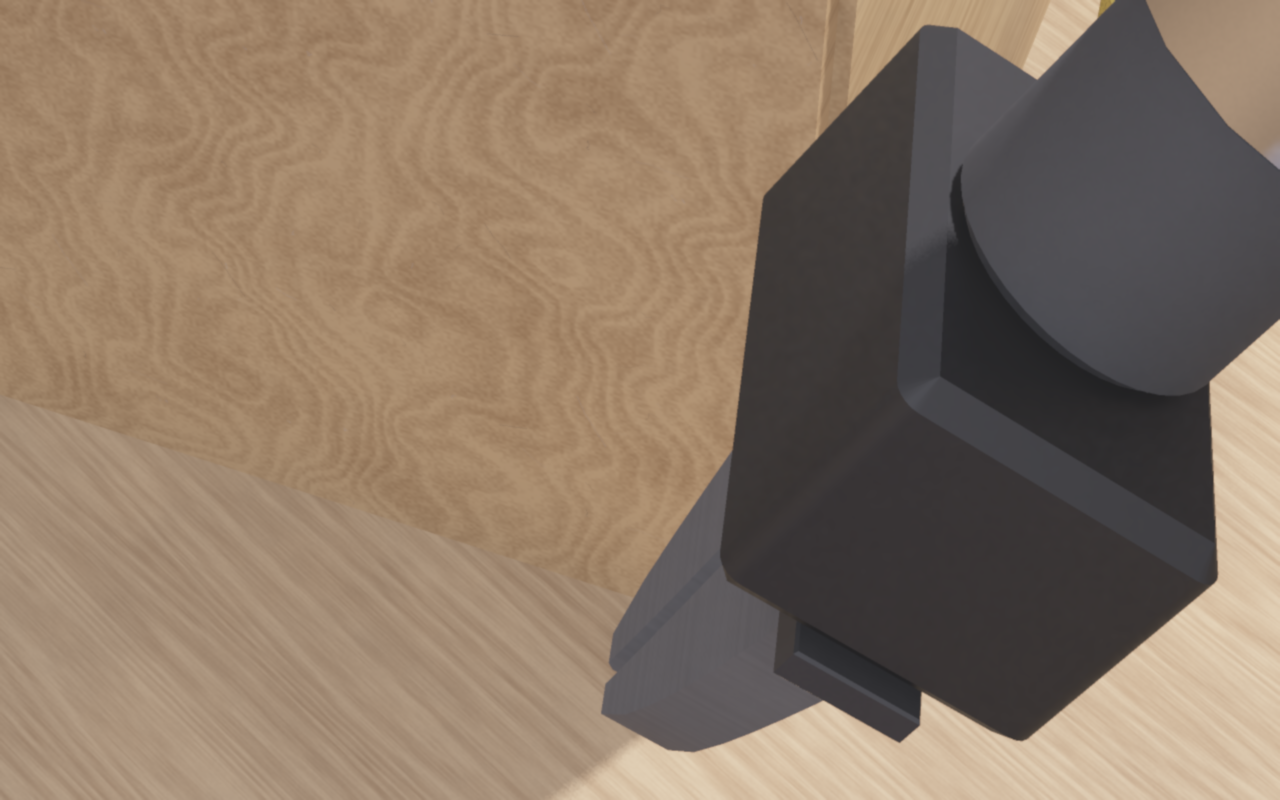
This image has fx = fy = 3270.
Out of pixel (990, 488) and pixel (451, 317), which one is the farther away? Pixel (451, 317)
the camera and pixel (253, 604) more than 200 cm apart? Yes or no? No
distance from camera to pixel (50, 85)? Around 71.0 cm
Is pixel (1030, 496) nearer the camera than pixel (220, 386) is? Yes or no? Yes
